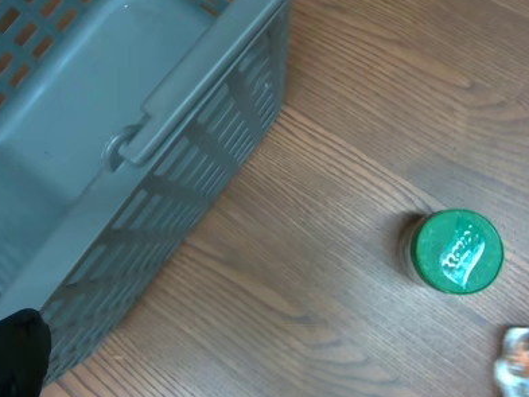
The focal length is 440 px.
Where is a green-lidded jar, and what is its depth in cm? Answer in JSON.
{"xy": [452, 253], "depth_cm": 33.3}
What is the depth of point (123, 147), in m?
0.183
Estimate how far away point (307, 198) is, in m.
0.436
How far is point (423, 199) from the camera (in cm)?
42.5
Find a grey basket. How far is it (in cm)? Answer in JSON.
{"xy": [67, 61], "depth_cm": 44.5}
